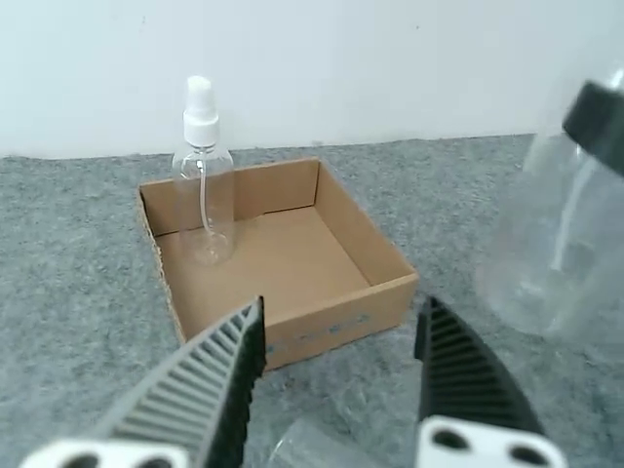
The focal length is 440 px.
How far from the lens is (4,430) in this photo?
0.972 ft

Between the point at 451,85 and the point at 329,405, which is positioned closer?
the point at 329,405

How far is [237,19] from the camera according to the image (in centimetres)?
45.7

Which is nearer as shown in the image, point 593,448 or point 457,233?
point 593,448

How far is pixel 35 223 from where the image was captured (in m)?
0.445

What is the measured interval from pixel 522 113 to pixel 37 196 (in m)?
0.633

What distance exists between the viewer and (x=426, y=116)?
1.974ft

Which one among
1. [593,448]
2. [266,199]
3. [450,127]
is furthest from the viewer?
[450,127]

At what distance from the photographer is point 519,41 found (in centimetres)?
55.6

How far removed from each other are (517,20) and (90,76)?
0.500m

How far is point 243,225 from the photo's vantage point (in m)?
0.452

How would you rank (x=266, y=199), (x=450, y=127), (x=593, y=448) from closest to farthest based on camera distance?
(x=593, y=448) < (x=266, y=199) < (x=450, y=127)

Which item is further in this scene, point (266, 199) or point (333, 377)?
point (266, 199)

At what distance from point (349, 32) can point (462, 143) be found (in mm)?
222

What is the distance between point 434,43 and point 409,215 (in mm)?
216

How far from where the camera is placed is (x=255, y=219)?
460 mm

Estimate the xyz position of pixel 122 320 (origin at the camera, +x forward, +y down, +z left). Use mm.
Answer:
(373, 69, 160)

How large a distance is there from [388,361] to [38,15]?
452 mm

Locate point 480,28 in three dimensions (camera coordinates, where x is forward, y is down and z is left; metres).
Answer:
(0.529, -0.251, -0.203)

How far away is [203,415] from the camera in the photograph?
84 mm

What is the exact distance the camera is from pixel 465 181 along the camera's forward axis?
0.543 meters

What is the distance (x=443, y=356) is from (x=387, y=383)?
0.819 ft

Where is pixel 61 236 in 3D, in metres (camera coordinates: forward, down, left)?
(0.436, -0.002, 0.246)
